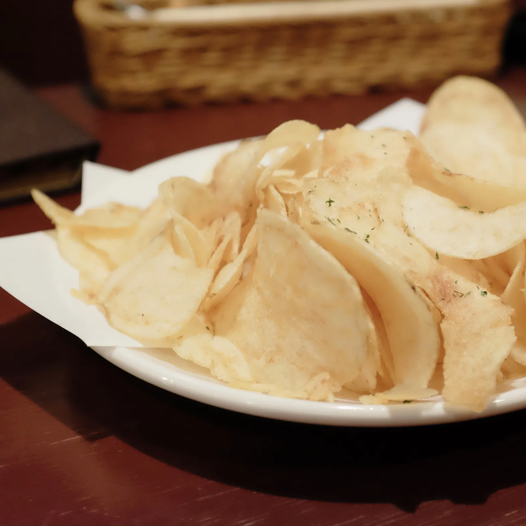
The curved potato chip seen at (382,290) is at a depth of 0.314 m.
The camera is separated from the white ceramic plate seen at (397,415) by 0.297 m.
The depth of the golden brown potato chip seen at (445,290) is 0.322 m.
